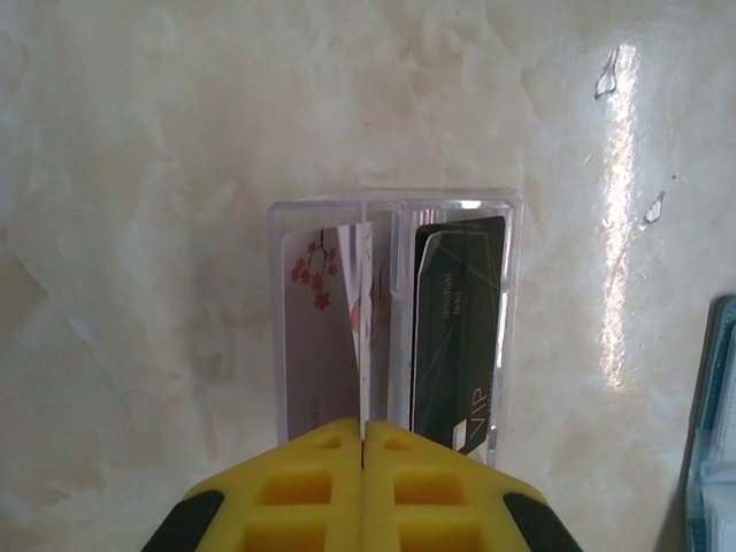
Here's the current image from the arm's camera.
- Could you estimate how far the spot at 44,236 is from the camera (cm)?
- 17.8 cm.
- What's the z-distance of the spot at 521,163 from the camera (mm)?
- 169 mm.
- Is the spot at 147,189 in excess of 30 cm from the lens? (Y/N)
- N.
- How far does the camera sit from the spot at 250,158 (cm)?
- 17.0 cm.
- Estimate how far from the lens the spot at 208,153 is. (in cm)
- 17.0 cm.
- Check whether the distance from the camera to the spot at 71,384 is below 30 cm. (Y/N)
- Y.
